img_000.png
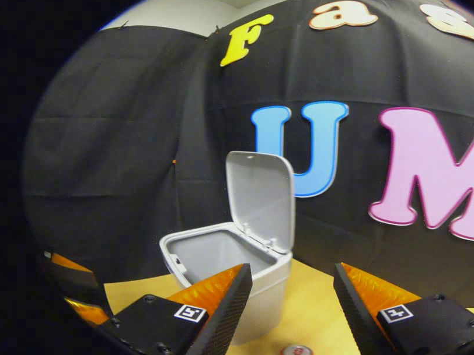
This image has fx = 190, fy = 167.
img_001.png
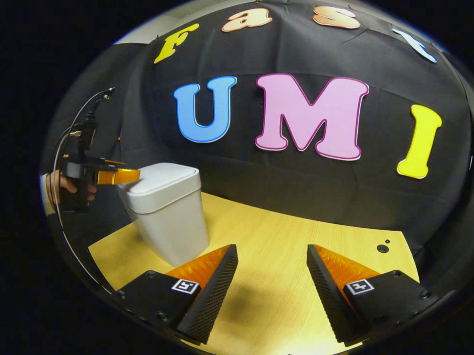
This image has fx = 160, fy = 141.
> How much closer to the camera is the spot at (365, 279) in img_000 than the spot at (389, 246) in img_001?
24cm
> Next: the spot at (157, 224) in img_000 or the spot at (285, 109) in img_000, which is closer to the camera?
the spot at (285, 109) in img_000
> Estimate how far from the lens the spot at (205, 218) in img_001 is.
65cm
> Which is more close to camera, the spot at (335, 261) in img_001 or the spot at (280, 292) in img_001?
the spot at (335, 261) in img_001
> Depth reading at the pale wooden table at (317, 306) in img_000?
38cm
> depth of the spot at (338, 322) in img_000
30cm
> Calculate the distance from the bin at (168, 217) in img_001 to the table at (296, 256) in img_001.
39cm
